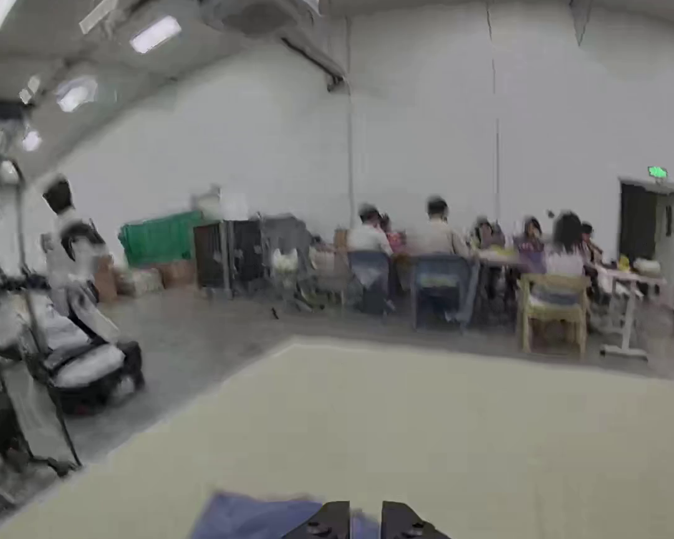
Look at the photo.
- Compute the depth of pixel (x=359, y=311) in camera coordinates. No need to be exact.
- About 4.3m from the camera.
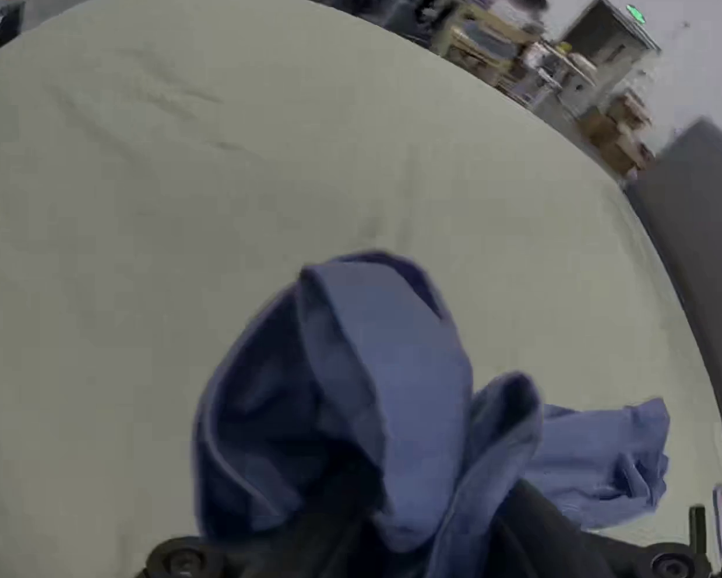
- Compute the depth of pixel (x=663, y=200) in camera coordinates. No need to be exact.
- About 0.8m from the camera.
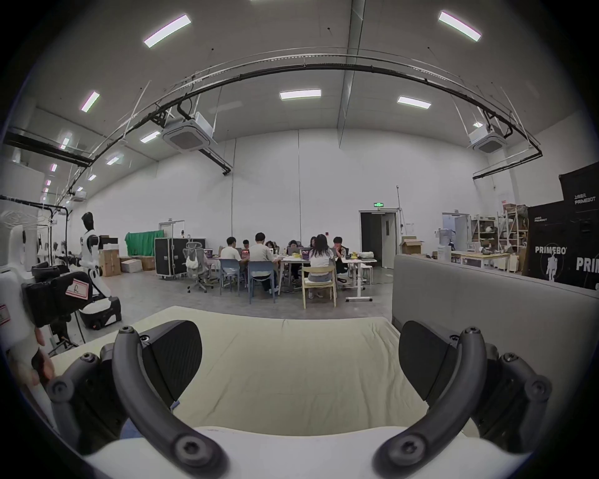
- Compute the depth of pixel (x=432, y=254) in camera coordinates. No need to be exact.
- About 5.8m from the camera.
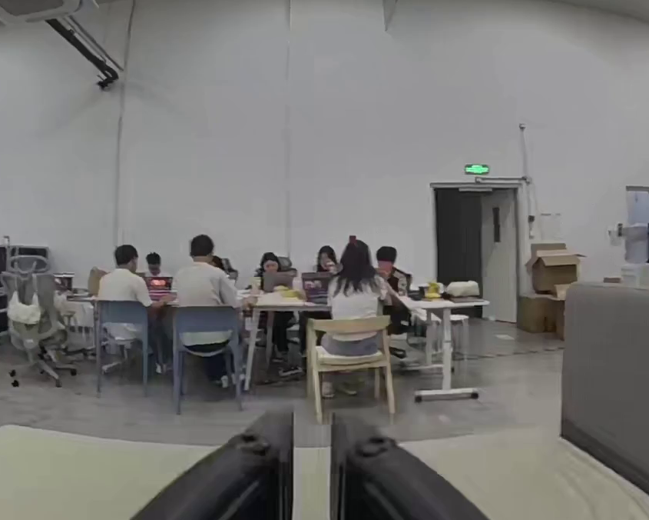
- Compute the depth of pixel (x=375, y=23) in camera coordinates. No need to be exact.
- About 6.2m from the camera.
